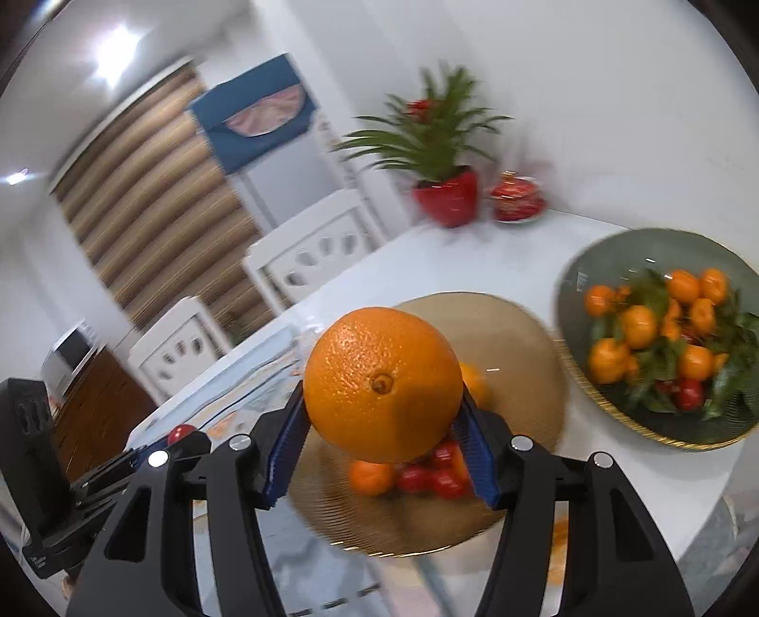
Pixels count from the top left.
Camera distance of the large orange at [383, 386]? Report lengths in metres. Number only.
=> 0.092
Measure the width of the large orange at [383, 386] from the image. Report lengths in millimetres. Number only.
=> 56
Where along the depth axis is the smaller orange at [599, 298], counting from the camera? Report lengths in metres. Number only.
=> 0.234
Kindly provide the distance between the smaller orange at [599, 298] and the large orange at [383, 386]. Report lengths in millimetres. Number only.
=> 264
